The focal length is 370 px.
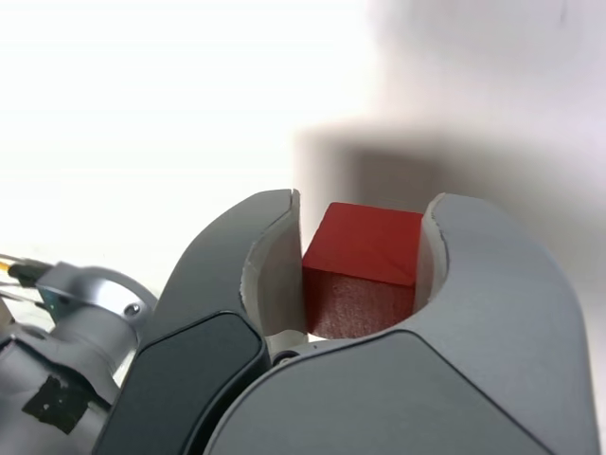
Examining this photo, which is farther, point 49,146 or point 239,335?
point 49,146

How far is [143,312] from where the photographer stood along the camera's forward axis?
1.075ft

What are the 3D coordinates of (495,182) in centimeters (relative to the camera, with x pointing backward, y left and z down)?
(-19.1, -10.2, -2.4)

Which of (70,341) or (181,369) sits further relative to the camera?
(70,341)

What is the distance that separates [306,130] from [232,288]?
13.9cm

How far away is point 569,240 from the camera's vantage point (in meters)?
0.200

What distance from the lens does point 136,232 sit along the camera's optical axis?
287 mm

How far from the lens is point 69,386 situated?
27.9 cm

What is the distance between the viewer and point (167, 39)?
0.623 ft

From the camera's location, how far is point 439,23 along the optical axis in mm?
156

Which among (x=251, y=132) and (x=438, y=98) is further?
(x=251, y=132)

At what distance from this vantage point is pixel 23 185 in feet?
0.944

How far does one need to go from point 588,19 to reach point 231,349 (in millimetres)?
178

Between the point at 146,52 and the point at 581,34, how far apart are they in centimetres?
20.2

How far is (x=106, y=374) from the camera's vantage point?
29.8 centimetres

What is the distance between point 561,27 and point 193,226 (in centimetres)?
23.1

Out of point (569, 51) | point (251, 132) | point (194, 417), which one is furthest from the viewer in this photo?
point (251, 132)

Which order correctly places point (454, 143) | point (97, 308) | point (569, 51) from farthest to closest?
point (97, 308), point (454, 143), point (569, 51)

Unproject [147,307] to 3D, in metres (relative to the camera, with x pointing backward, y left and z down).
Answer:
(-0.328, 0.136, 0.071)

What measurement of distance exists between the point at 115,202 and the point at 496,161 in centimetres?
25.2

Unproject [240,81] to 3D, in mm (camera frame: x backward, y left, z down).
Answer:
(-194, 31, -77)

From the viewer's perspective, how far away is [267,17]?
172 mm

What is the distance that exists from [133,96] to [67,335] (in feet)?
0.672
